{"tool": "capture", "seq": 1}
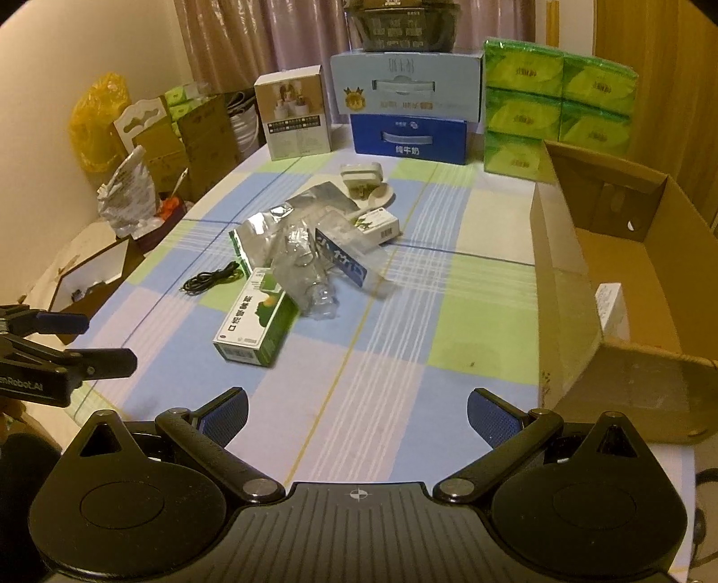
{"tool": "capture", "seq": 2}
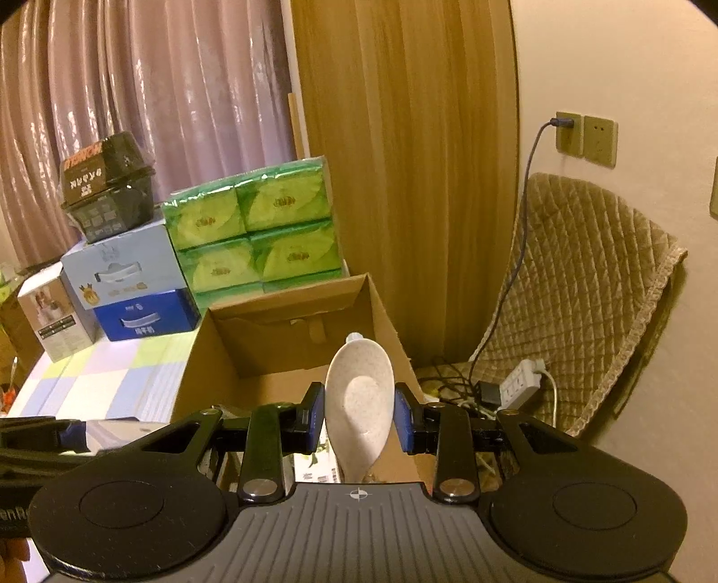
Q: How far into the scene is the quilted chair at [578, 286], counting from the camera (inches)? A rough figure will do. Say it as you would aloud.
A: twenty inches
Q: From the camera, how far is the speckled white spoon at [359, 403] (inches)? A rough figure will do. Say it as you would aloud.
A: five inches
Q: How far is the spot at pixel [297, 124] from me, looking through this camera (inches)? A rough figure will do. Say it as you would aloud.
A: thirty-five inches
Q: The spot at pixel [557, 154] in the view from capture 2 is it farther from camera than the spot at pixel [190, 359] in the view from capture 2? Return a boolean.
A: true
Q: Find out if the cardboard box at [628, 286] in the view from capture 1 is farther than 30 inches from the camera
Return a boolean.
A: false
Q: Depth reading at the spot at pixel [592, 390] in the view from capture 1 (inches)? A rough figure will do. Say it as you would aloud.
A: seven inches
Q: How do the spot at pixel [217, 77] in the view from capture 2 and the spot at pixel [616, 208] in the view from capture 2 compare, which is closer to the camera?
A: the spot at pixel [616, 208] in the view from capture 2
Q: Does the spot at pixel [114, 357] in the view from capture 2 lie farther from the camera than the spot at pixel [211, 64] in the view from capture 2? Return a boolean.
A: false
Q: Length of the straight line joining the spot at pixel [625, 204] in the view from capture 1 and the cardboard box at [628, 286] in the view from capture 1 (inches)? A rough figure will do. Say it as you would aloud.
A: five inches
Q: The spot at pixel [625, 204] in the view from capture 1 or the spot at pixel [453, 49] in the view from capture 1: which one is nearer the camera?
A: the spot at pixel [625, 204] in the view from capture 1
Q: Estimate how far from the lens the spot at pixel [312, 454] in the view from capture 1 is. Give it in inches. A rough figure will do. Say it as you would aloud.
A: ten inches
